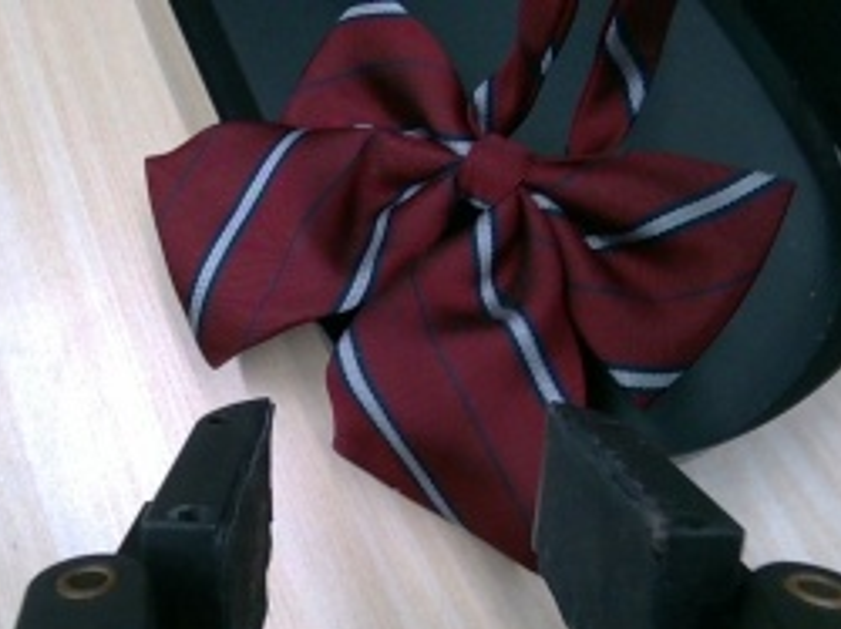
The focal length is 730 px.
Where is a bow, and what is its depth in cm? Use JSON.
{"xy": [513, 270], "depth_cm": 17.5}
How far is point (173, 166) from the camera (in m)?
0.197
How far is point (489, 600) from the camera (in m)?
0.188
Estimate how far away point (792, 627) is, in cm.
6.1
